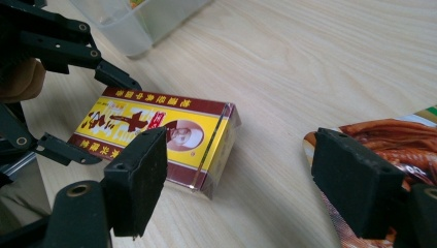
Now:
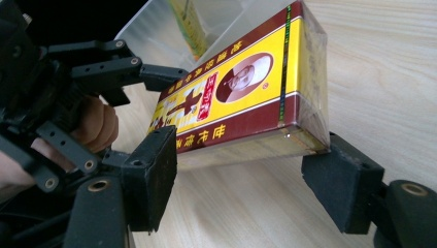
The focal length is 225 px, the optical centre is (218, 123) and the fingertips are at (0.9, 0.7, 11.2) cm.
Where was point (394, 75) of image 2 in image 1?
[296, 54]
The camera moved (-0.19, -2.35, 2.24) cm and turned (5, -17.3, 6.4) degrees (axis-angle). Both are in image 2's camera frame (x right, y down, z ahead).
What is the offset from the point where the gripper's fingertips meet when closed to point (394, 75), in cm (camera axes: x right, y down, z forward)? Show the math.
Match in image 1: (296, 54)
Lens distortion: small
Corrected for the turn = (296, 54) rotated by (-5, 17.3, -6.4) degrees = (371, 52)
Parallax in x = 371 - 394 = -23 px
Pixels from centre = 371 - 218 = 153 px
Depth = (focal length * move right - pixels from centre * move ahead) / parallax = (225 * (-0.19) - 153 * 2.24) / (-23) = (-42.75 - 342.72) / (-23) = -385.47 / (-23) = 16.8 cm
Right of the camera ≈ 13.3 cm
Down from the camera ≈ -3.6 cm
Offset = (right, down, depth) - fingertips = (13.3, -3.6, 16.8) - (0.9, 0.7, 11.2) = (12.4, -4.3, 5.6) cm
Between the fingers? no
